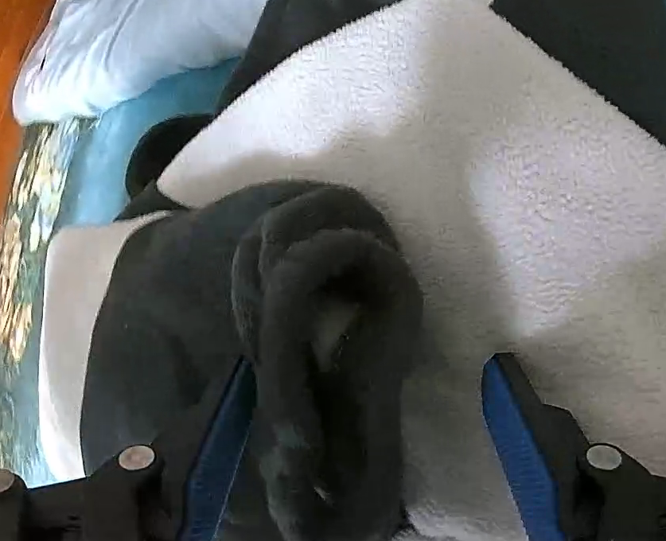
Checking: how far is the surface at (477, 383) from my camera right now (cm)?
11.1 centimetres

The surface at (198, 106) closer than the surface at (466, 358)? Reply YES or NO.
NO

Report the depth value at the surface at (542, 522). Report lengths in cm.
6.9 centimetres

